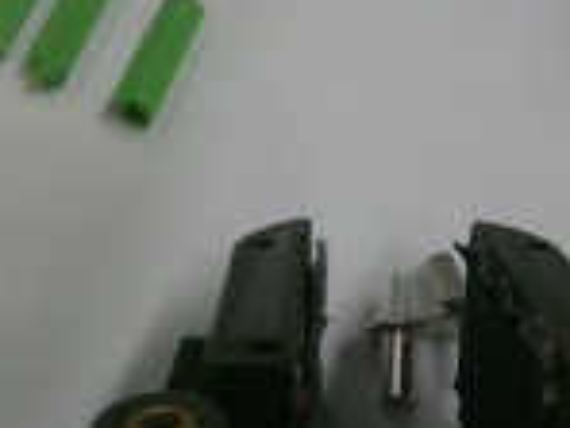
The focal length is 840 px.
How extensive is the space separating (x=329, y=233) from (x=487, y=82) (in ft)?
0.145

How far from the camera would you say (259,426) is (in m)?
0.072

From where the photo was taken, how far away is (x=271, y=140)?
13.0 cm

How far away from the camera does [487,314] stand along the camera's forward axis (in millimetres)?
88

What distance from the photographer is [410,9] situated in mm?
151

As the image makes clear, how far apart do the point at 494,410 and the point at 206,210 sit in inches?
2.13

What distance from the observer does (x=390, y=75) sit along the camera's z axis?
142mm

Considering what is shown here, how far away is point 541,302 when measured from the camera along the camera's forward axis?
78 mm

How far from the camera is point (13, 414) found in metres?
0.101

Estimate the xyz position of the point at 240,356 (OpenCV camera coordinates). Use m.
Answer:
(-0.004, 0.012, 0.072)

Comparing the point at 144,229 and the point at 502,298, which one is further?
the point at 144,229

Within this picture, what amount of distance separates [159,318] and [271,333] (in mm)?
39

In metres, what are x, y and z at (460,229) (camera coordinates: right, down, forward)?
(0.027, 0.002, 0.128)

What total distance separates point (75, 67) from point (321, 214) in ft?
0.144

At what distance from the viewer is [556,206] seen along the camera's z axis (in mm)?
134

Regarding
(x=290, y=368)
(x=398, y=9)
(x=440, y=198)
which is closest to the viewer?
(x=290, y=368)

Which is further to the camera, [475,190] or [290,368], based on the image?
[475,190]

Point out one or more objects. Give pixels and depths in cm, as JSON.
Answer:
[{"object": "small silver metal fastener", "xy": [402, 348], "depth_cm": 11.1}]
